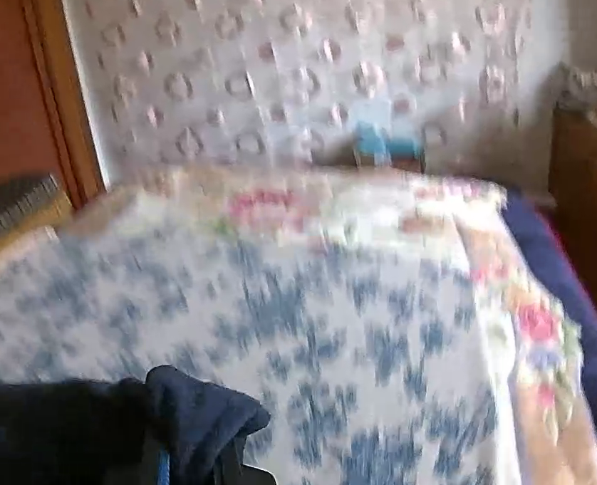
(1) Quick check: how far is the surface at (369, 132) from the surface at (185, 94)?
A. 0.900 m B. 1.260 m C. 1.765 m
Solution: A.
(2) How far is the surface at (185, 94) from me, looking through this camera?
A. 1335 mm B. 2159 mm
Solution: B.
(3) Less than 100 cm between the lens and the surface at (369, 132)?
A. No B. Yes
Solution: A.
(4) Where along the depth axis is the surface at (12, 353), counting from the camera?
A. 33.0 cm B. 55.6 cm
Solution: A.
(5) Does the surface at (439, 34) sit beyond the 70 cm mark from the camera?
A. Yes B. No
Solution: A.
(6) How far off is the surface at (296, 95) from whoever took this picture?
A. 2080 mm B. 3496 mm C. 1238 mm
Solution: A.
